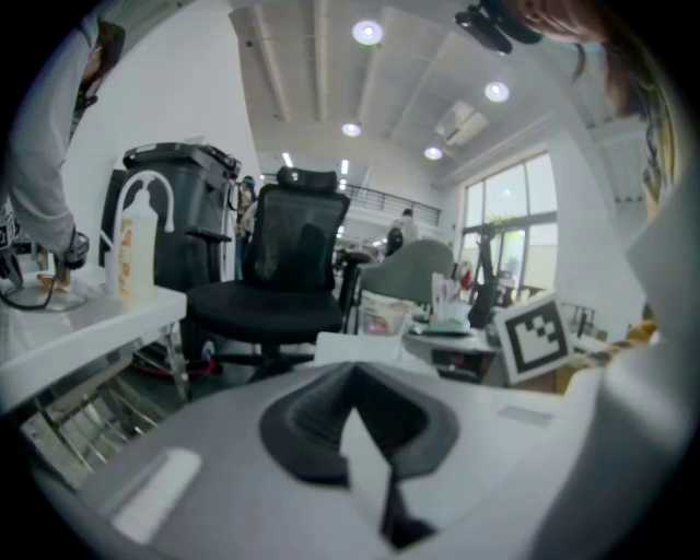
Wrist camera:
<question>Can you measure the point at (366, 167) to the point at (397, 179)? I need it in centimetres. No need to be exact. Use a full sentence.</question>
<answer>The actual distance between the point at (366, 167) and the point at (397, 179) is close to 114 centimetres.</answer>
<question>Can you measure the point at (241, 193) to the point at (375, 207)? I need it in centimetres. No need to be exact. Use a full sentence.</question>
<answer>The actual distance between the point at (241, 193) and the point at (375, 207) is close to 494 centimetres.</answer>
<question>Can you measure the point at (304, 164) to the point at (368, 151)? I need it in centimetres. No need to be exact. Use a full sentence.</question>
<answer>The actual distance between the point at (304, 164) and the point at (368, 151) is close to 224 centimetres.</answer>
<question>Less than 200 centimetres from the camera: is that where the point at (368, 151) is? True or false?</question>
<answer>false</answer>
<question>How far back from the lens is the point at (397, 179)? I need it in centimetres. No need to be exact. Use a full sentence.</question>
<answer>The point at (397, 179) has a depth from the camera of 511 centimetres.</answer>
